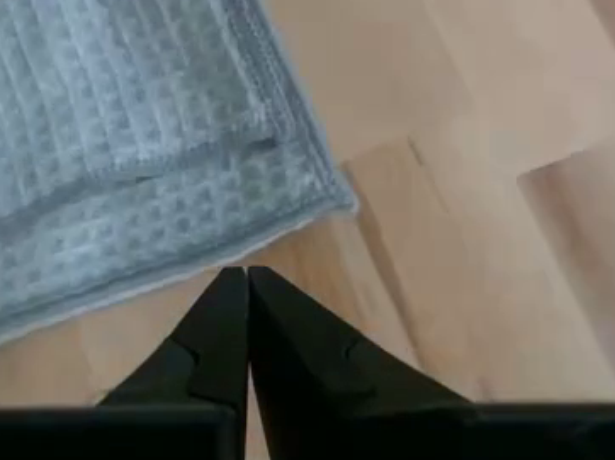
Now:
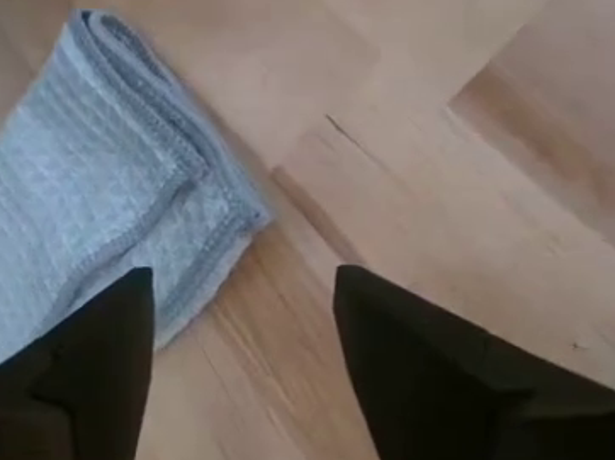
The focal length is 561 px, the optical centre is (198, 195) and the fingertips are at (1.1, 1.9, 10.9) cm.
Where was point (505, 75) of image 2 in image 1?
[566, 175]
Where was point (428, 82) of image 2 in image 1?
[505, 151]
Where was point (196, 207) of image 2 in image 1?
[269, 168]
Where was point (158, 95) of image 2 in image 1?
[271, 40]
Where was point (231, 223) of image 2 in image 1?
[320, 200]
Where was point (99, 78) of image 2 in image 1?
out of view
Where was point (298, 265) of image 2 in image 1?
[332, 259]
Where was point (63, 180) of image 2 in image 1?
[98, 69]
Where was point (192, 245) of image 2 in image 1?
[255, 203]
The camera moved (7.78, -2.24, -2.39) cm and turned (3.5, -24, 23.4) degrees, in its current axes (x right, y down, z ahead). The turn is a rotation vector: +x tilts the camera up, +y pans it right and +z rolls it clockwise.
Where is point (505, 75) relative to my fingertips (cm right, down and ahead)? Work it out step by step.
In image 1: (566, 175)
Lens distortion: small
With the camera's turn undone = (566, 175) rotated by (-3.5, 24, -23.4) degrees = (990, -73)
Parallax in x = 990 - 505 = 485 px
Pixels from centre = 990 - 198 = 792 px
Depth = (focal length · move right - pixels from centre · move ahead) / parallax = (561 · 7.78 - 792 · (-2.39)) / 485 = (4364.58 - (-1892.88)) / 485 = 6257.46 / 485 = 12.9 cm
Right of the camera = (x - centre x) · depth / focal length = (505 - 198) · 12.9 / 561 = 7.1 cm
Down from the camera = (y - centre y) · depth / focal length = (75 - 195) · 12.9 / 561 = -2.8 cm
Offset = (right, down, depth) - fingertips = (7.1, -2.8, 12.9) - (1.1, 1.9, 10.9) = (6.0, -4.7, 2.0) cm
Is that point where the fingertips would close? no
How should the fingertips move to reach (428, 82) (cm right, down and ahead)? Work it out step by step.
In image 1: (505, 151)
Lens distortion: small
With the camera's turn undone = (505, 151) rotated by (-3.5, 24, -23.4) degrees = (853, -52)
Parallax in x = 853 - 428 = 425 px
Pixels from centre = 853 - 198 = 655 px
Depth = (focal length · move right - pixels from centre · move ahead) / parallax = (561 · 7.78 - 655 · (-2.39)) / 425 = (4364.58 - (-1565.45)) / 425 = 5930.03 / 425 = 14.0 cm
Right of the camera = (x - centre x) · depth / focal length = (428 - 198) · 14.0 / 561 = 5.7 cm
Down from the camera = (y - centre y) · depth / focal length = (82 - 195) · 14.0 / 561 = -2.8 cm
Offset = (right, down, depth) - fingertips = (5.7, -2.8, 14.0) - (1.1, 1.9, 10.9) = (4.6, -4.7, 3.1) cm
Is that point where the fingertips would close? no
